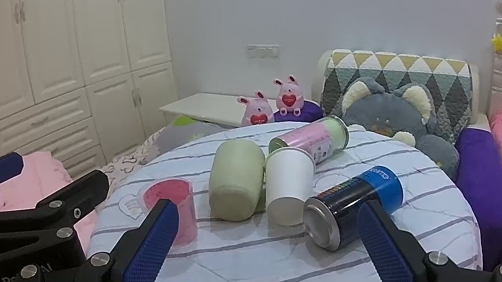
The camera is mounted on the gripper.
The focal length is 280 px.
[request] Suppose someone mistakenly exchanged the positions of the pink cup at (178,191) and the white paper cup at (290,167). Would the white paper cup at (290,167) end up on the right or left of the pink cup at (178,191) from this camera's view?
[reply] left
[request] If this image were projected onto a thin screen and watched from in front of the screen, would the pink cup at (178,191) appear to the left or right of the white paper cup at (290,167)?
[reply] left
